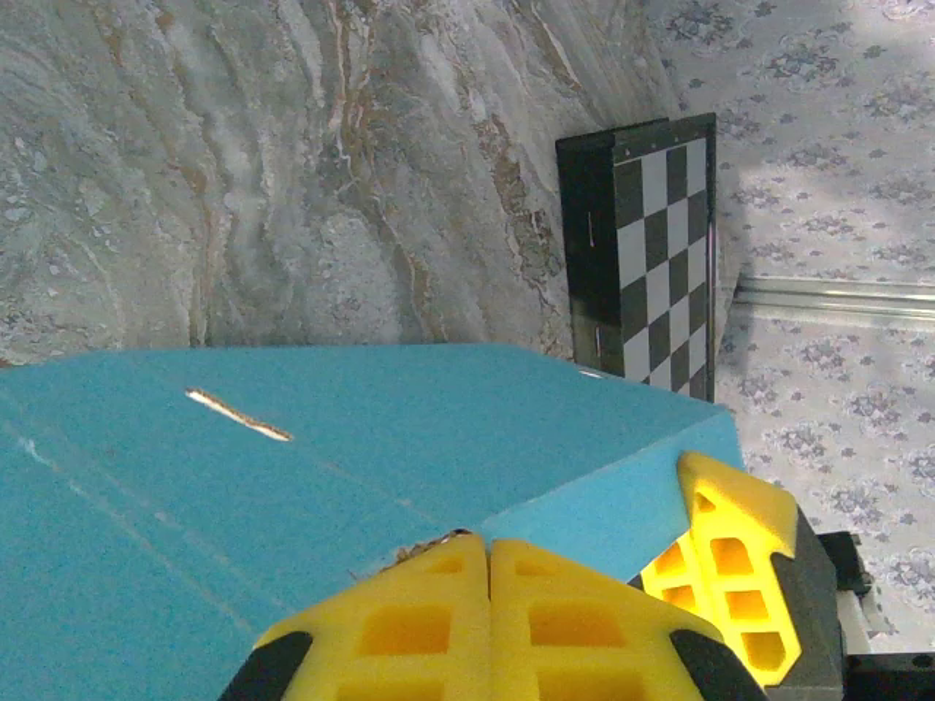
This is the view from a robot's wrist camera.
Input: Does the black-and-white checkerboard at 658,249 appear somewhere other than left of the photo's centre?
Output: yes
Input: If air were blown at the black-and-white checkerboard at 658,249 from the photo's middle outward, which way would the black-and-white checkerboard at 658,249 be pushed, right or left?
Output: right
